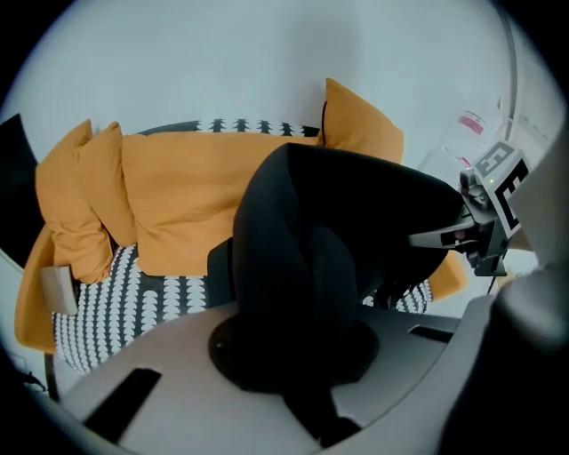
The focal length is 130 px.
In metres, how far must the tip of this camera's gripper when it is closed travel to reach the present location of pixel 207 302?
0.277

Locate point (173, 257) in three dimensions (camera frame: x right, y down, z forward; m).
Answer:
(-0.252, 0.069, 0.249)

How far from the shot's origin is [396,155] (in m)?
0.339

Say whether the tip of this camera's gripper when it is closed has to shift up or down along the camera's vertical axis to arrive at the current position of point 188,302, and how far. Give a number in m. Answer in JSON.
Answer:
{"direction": "down", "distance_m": 0.126}

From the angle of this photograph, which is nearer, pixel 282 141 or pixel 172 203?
pixel 172 203

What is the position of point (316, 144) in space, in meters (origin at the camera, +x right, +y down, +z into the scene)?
(0.083, -0.221, 0.320)

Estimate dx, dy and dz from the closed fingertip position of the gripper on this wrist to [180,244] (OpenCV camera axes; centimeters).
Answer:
(-23.6, -1.4, 14.0)

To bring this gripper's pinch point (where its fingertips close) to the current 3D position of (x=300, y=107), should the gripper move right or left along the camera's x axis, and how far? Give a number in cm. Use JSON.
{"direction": "right", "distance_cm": 4.0}

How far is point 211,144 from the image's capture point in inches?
8.84

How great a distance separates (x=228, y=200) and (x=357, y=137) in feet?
1.152

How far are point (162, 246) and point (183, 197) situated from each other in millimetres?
128

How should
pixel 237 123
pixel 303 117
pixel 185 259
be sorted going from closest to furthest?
pixel 185 259 → pixel 237 123 → pixel 303 117

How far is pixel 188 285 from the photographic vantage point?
26.9 centimetres

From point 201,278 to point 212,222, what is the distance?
14.4 cm

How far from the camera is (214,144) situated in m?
0.227

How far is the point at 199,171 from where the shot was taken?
22.5 cm

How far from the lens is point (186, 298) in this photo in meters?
0.255

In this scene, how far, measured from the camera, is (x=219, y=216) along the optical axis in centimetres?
27.3

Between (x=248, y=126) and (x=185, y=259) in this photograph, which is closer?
(x=185, y=259)

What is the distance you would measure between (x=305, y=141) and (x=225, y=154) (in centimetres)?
19.8

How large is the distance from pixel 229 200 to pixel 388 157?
18.26 inches

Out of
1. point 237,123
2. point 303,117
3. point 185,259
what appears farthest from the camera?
point 303,117

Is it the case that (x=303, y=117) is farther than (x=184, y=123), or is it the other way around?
(x=303, y=117)

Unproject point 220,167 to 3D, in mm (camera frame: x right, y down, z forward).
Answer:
(-126, -117, 237)

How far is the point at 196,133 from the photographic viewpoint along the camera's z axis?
22.0 cm

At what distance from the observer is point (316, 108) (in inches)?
13.06

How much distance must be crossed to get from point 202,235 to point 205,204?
0.069 m
